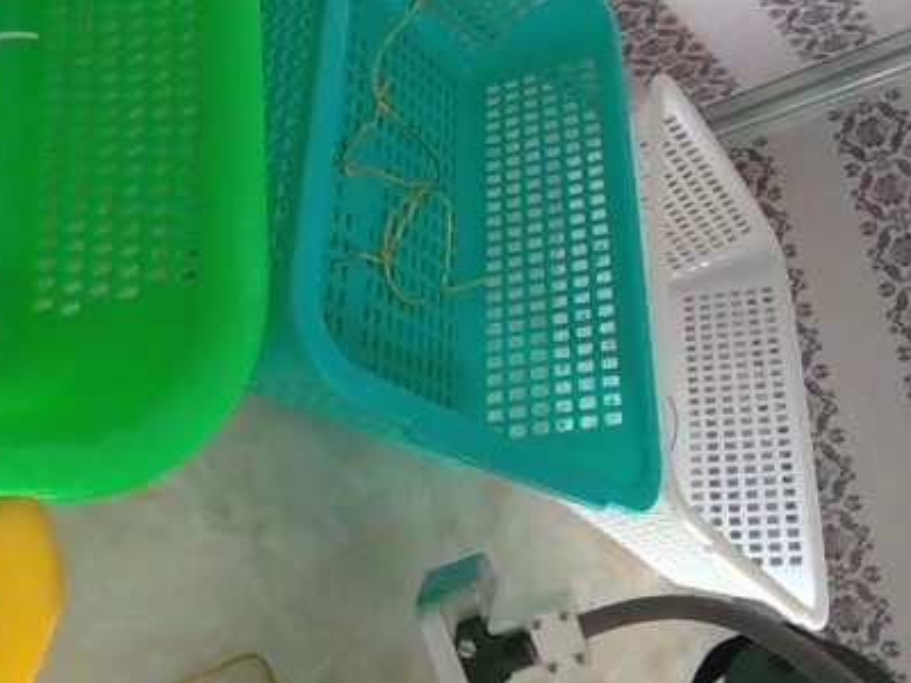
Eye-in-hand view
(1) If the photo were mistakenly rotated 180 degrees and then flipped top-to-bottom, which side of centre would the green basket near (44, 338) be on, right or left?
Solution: Right.
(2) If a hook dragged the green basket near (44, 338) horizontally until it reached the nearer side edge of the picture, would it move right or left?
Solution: Left.
